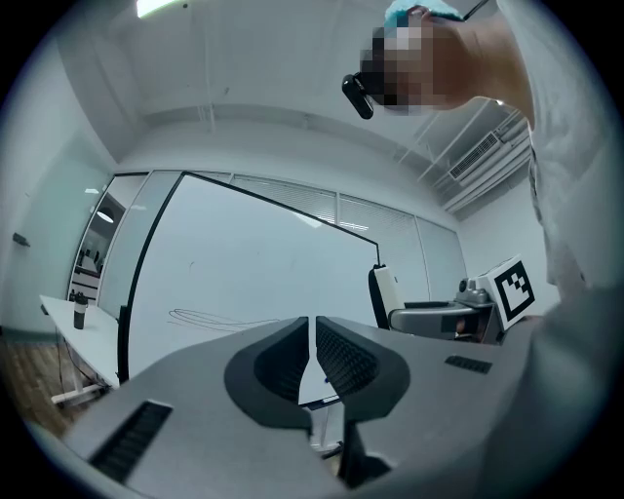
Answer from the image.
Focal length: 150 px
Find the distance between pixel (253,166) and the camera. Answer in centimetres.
approximately 136 centimetres

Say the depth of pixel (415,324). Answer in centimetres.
approximately 13 centimetres

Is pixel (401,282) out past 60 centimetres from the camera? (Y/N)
Y

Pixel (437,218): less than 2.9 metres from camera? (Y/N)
Y

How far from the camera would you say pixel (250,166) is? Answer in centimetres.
approximately 135 centimetres

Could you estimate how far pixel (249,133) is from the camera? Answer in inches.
approximately 59 inches

